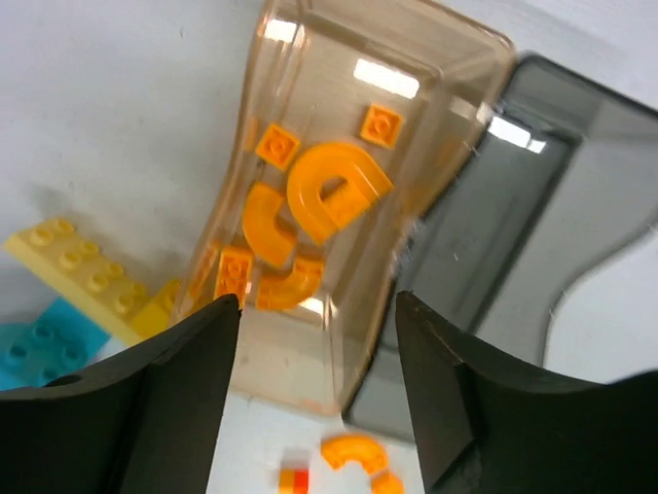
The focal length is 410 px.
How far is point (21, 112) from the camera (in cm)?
19.2
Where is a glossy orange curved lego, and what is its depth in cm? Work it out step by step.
Location: (321, 216)
Edge pixels: (293, 213), (369, 155)
Size in pixels = sqrt((369 - 293)^2 + (213 - 155)^2) = 96 px
Real size ≈ 4.6 cm
Depth = focal length * real size / size in pixels = 410 * 4.6 / 96 = 19.6 cm
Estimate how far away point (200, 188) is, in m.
0.21
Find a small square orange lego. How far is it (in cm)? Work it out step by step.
Location: (382, 124)
Edge pixels: (364, 119), (398, 132)
Size in pixels = sqrt((398 - 364)^2 + (132 - 119)^2) = 36 px
Real size ≈ 1.7 cm
Depth = focal length * real size / size in pixels = 410 * 1.7 / 36 = 19.4 cm
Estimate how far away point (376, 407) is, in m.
0.25
